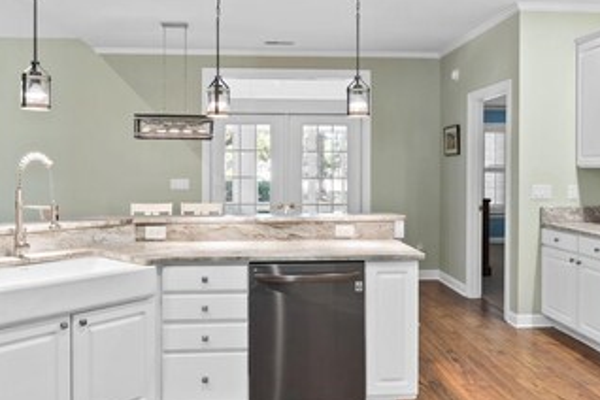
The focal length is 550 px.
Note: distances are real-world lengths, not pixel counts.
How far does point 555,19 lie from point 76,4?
13.2 feet

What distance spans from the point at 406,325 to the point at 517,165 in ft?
7.13

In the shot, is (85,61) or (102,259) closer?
(102,259)

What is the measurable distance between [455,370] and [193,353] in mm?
1806

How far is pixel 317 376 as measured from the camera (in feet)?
9.62

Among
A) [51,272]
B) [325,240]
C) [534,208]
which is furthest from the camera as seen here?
[534,208]

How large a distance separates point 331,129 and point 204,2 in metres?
2.43

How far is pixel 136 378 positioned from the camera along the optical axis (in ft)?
8.85

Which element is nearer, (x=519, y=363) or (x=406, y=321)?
(x=406, y=321)

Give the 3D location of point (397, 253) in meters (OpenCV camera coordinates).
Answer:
(0.52, 0.28, 2.98)

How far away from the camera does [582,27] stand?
4.56 metres

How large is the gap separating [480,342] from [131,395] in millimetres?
2721

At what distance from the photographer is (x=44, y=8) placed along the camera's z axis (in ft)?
15.6

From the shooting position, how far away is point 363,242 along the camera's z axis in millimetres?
3433

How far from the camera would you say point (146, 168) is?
6.27m

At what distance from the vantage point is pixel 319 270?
289cm

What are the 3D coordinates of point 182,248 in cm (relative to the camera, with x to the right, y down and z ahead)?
(-68, 27, 314)

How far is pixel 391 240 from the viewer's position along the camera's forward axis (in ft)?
11.6

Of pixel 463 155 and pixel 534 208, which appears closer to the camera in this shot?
pixel 534 208

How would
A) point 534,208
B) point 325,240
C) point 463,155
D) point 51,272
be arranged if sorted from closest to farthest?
point 51,272, point 325,240, point 534,208, point 463,155

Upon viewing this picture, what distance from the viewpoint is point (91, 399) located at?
2.50 m

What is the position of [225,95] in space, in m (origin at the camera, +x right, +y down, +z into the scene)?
(-0.42, -0.59, 3.07)

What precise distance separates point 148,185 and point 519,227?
3964 millimetres
